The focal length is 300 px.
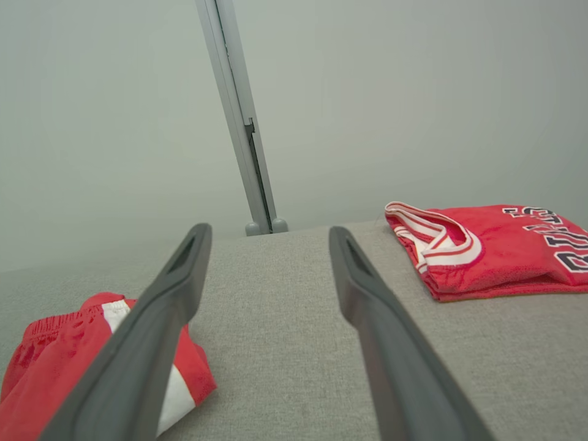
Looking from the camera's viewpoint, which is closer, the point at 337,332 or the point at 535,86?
the point at 337,332

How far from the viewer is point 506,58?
0.582 metres

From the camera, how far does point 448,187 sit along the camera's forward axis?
2.353 ft

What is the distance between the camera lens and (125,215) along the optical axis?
0.779m

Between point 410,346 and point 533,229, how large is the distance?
0.365m

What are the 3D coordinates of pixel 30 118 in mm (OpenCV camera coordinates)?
(-632, -246, 659)

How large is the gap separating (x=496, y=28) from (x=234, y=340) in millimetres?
693

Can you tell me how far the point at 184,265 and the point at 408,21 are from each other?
0.658 meters

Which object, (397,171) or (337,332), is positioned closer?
(337,332)

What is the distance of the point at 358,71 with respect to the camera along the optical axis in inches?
23.80

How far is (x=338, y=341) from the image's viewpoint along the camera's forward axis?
0.893 ft

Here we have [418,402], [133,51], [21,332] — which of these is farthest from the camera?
[133,51]

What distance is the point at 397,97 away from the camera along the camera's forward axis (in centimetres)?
62.6

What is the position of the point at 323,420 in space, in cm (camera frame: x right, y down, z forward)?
(2.1, 14.3, 21.6)

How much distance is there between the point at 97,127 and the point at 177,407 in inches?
27.33

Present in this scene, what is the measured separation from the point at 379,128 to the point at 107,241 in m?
0.782

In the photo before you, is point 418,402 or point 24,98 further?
point 24,98

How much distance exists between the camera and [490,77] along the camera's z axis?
0.600 m

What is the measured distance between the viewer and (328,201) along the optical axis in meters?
0.749

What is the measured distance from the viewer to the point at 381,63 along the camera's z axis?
0.596 metres

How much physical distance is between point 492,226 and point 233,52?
1.804ft

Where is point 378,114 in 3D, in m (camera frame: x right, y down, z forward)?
(0.178, -0.225, 0.644)

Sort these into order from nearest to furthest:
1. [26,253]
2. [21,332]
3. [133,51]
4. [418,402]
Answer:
[418,402] < [21,332] < [133,51] < [26,253]
